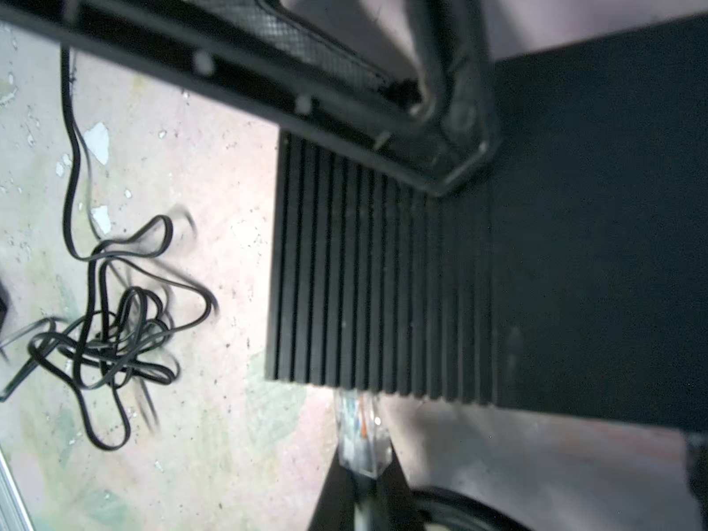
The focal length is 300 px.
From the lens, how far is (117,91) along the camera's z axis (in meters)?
0.148

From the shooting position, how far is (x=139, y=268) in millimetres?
144

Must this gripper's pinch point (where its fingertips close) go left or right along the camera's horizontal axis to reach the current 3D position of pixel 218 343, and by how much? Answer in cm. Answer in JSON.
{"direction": "left", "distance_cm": 6.3}

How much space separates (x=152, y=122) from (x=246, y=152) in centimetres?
5.5

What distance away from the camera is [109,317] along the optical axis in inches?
6.09

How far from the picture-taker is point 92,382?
0.597ft

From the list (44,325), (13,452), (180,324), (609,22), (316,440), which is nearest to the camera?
(609,22)

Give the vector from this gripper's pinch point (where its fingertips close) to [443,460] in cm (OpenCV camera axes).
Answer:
(3.0, 1.0, 1.0)

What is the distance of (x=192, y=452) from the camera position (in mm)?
153

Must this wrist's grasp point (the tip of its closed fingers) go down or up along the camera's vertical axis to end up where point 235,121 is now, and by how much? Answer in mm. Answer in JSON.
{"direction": "up", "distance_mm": 108}

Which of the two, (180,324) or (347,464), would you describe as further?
(180,324)

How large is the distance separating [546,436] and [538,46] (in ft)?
0.345

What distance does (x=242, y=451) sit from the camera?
13.9 centimetres

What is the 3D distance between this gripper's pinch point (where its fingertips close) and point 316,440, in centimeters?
3.7

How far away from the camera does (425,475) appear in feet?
0.346

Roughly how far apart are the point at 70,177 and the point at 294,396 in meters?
0.164

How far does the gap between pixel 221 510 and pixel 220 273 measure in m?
0.115

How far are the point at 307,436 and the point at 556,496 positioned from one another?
0.090 meters

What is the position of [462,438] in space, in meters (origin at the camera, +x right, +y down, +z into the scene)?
(0.037, 0.055, 0.099)

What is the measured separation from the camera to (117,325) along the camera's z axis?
156 mm

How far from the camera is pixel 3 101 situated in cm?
18.6

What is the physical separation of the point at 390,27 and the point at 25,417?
331 millimetres

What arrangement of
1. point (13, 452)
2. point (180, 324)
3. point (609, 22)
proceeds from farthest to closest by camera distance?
point (13, 452)
point (180, 324)
point (609, 22)

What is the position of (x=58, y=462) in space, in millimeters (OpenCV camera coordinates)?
(-207, 129, 209)

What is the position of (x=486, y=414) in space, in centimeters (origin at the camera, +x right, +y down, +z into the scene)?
(4.3, 4.6, 9.5)

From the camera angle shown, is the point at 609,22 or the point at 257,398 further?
the point at 257,398

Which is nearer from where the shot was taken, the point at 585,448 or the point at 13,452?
the point at 585,448
